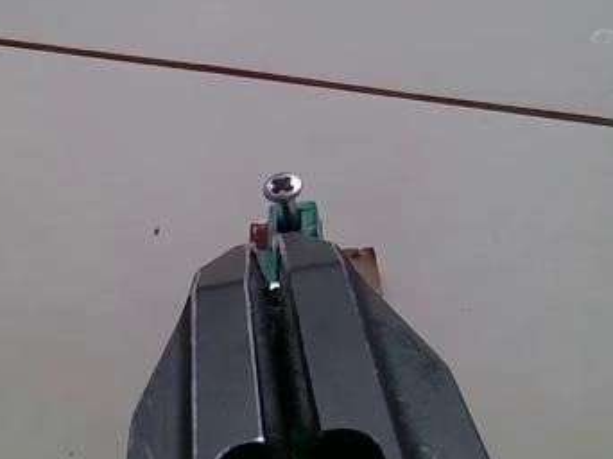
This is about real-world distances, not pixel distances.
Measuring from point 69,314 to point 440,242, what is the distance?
6.4cm

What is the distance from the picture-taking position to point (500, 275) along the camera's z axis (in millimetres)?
120

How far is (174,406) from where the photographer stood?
6.6 centimetres

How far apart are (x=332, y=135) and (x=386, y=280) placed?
0.036 meters

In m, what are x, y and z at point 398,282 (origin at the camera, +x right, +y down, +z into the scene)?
(0.015, 0.009, 0.118)

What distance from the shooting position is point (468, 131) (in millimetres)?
140

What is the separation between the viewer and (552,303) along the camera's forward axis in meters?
0.117

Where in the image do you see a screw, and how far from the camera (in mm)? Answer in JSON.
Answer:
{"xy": [284, 187], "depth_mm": 107}

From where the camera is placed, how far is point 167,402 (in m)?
0.067

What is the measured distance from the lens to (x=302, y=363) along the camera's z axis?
0.072m

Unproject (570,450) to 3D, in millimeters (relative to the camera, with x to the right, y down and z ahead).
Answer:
(36, 31, 103)

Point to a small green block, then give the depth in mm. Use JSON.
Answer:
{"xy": [291, 225], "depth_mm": 103}

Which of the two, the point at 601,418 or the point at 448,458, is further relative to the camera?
the point at 601,418

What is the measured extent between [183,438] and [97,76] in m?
0.112

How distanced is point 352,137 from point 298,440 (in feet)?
0.271

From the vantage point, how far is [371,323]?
0.243 ft

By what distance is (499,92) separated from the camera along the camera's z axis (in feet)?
0.477
